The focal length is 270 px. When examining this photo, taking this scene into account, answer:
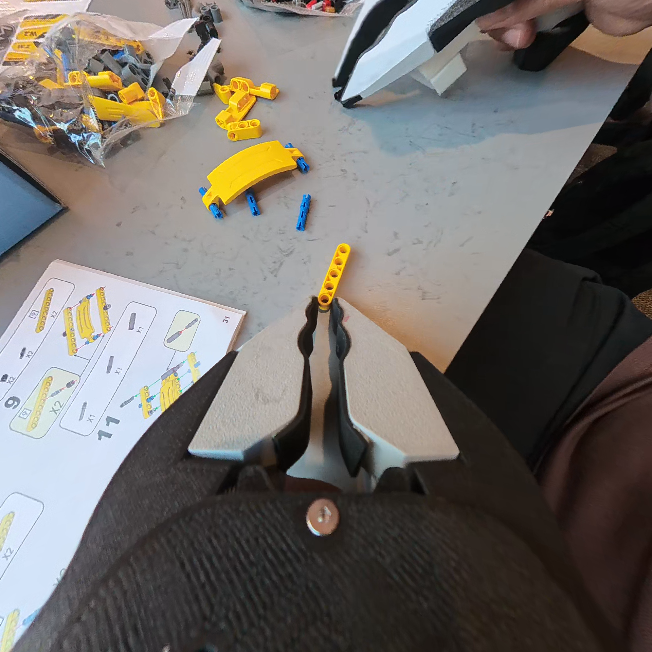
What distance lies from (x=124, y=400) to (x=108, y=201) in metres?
0.133

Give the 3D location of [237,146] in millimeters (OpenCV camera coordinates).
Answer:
(-62, -126, 191)

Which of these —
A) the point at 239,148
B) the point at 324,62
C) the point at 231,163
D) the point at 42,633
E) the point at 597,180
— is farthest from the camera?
the point at 597,180

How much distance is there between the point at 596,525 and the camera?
0.514 ft

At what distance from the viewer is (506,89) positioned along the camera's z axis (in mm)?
199

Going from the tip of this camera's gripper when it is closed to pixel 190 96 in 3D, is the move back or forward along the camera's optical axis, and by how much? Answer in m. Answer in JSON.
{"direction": "forward", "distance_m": 0.038}

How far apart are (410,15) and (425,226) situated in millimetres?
111

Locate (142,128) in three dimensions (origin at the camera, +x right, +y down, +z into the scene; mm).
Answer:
(-133, -143, 198)

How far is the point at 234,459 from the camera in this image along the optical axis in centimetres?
6.3

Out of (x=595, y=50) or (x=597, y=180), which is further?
(x=597, y=180)

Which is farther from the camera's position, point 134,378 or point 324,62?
point 324,62

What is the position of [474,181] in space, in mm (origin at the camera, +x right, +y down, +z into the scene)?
(96, -94, 177)

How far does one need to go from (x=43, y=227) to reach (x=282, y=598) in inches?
9.61

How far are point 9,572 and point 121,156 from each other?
235mm

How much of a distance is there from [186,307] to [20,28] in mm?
318

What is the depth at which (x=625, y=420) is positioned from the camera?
0.595 feet

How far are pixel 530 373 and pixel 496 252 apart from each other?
4.81 inches

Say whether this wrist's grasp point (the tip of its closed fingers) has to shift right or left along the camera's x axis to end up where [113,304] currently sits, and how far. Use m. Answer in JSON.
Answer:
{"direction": "left", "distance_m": 0.121}

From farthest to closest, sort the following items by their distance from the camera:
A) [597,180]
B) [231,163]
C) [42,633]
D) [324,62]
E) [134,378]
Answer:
[597,180] > [324,62] > [231,163] > [134,378] > [42,633]

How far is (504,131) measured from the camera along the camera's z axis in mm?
187

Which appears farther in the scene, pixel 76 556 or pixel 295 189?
pixel 295 189

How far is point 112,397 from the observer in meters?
0.141

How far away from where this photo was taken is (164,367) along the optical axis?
0.478 ft

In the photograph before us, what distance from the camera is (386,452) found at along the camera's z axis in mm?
65

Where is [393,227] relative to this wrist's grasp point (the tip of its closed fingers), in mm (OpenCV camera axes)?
(42, -46, 17)

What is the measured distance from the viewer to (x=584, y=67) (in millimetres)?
202

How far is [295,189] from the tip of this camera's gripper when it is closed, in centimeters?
8.1
